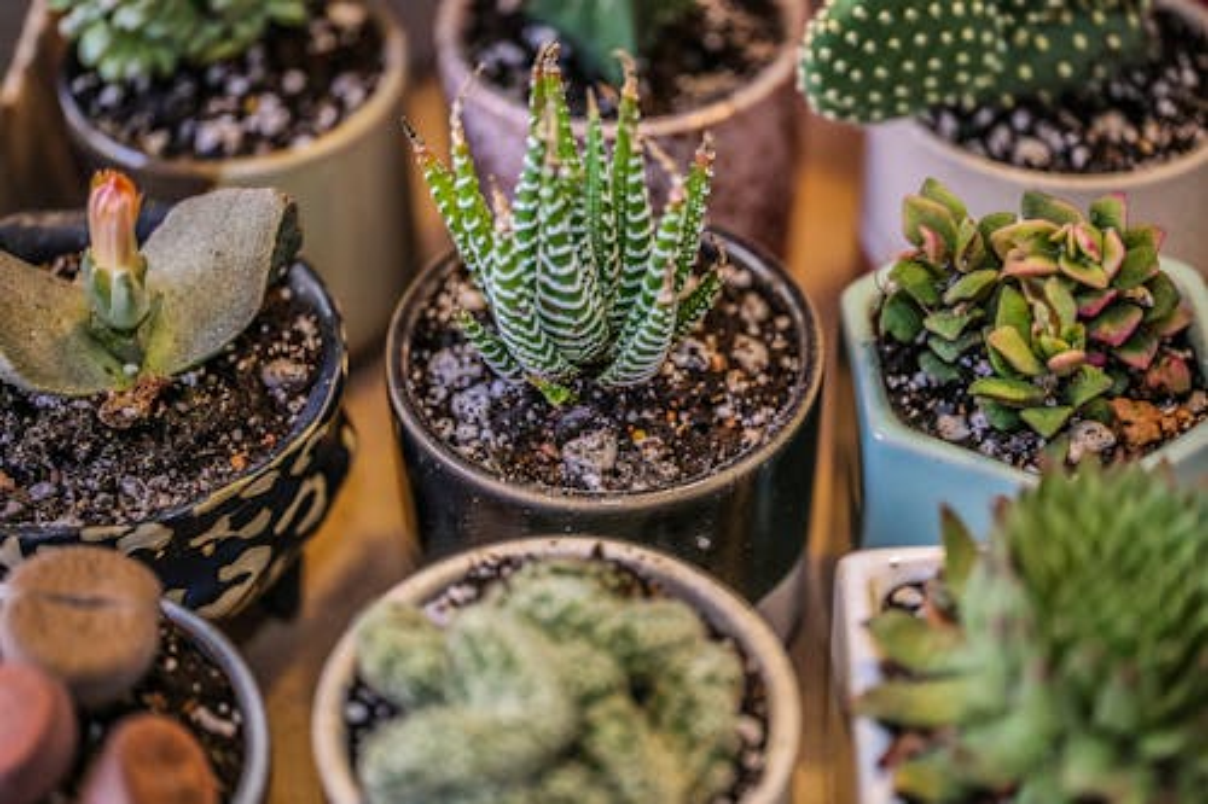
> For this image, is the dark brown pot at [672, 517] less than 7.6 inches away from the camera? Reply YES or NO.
NO
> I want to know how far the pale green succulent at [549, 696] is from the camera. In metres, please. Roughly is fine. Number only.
0.36
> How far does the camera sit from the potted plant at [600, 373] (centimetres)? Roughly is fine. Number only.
46
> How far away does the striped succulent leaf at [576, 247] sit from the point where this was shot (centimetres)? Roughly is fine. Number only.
43
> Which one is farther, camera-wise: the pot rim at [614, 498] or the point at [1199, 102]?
point at [1199, 102]
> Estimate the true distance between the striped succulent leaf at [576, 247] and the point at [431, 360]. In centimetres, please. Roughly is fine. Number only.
5
